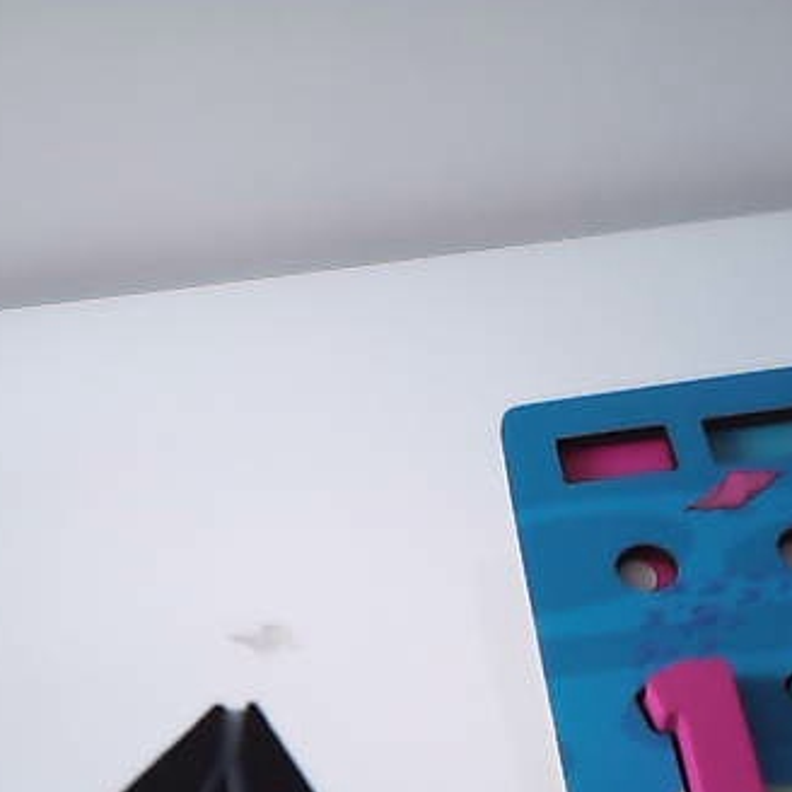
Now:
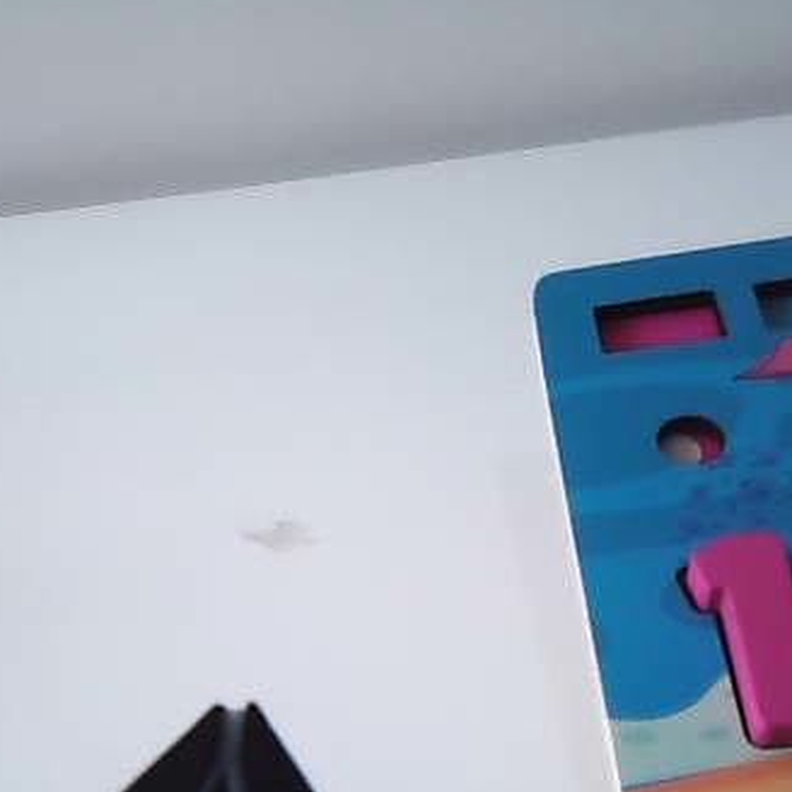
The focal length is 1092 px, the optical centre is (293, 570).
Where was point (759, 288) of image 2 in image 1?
[707, 423]
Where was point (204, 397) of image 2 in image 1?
[191, 499]
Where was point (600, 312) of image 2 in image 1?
[562, 444]
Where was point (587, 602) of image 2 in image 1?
[555, 721]
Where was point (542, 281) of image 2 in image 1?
[508, 413]
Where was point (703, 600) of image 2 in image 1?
[660, 721]
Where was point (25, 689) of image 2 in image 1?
[22, 791]
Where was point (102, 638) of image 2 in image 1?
[96, 741]
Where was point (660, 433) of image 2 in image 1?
[618, 560]
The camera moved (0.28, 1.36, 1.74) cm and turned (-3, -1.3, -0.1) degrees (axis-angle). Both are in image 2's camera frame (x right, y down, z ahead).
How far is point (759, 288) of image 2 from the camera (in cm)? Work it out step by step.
In image 1: (707, 423)
Lens distortion: small
With the camera's turn undone = (707, 423) rotated by (3, 1.3, 0.1) degrees = (740, 363)
Disparity in y = 363 − 288 = 75 px
Pixels from centre = 363 − 570 = -207 px
Depth = (focal length × move down − pixels from centre × move ahead) / disparity = (1092 × 1.36 − (-207) × 1.74) / 75 = (1485.12 − (-360.18)) / 75 = 1845.3 / 75 = 24.6 cm
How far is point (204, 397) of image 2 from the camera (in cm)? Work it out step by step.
In image 1: (191, 499)
Lens distortion: small
With the camera's turn undone = (191, 499) rotated by (3, 1.3, 0.1) degrees = (216, 441)
Disparity in y = 441 − 397 = 44 px
Pixels from centre = 441 − 570 = -129 px
Depth = (focal length × move down − pixels from centre × move ahead) / disparity = (1092 × 1.36 − (-129) × 1.74) / 44 = (1485.12 − (-224.46)) / 44 = 1709.58 / 44 = 38.9 cm
